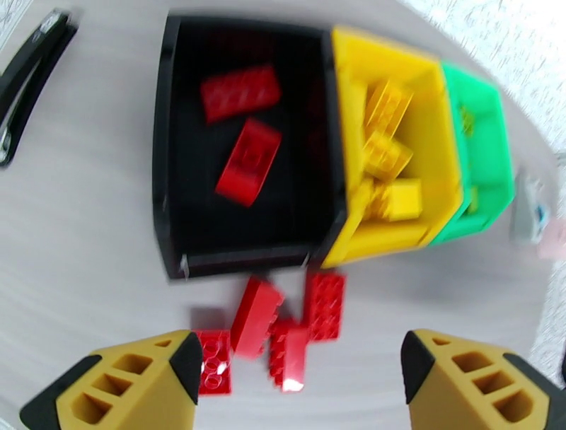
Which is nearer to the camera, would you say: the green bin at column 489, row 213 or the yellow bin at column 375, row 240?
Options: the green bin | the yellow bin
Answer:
the yellow bin
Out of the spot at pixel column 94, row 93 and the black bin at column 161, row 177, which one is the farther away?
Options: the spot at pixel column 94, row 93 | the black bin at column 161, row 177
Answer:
the spot at pixel column 94, row 93
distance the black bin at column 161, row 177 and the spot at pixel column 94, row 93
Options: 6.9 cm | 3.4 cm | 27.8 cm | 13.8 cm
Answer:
13.8 cm
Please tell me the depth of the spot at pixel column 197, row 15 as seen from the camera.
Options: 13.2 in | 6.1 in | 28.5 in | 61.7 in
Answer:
6.1 in
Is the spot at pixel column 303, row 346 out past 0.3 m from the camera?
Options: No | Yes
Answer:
No
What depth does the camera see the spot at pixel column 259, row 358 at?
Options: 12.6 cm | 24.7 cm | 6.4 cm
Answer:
24.7 cm
